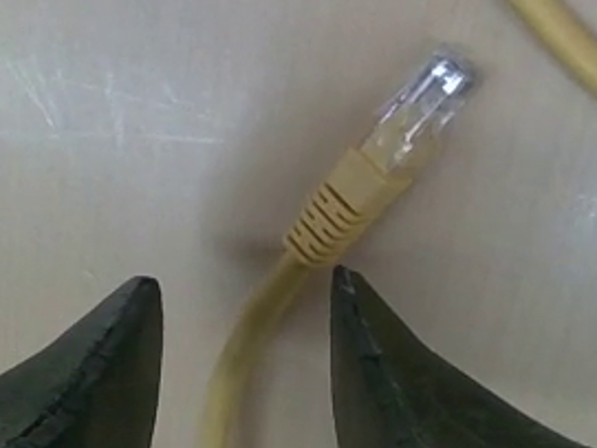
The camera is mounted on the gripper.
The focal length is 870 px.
- Looking at this photo, what's the depth of the loose yellow plug at pixel 393,166, in cm?
- roughly 14.8 cm
- Checking: how far is the spot at pixel 190,56 from my camera right now, in cm?
- roughly 15.7 cm
- what is distance of the spot at pixel 170,352 to the camera
In cm, please.
- roughly 18.1 cm
- How far is it from the spot at pixel 170,352 over to the loose yellow plug at pixel 393,166, in cm?
- roughly 6.5 cm
- i need the depth for the spot at pixel 5,389
In cm, please.
- roughly 9.6 cm
- Order the spot at pixel 547,367 and the spot at pixel 384,369 by distance to the camera: which is closest?
- the spot at pixel 384,369
- What's the z-distance of the spot at pixel 225,237 from the camera, in cm?
- roughly 17.0 cm
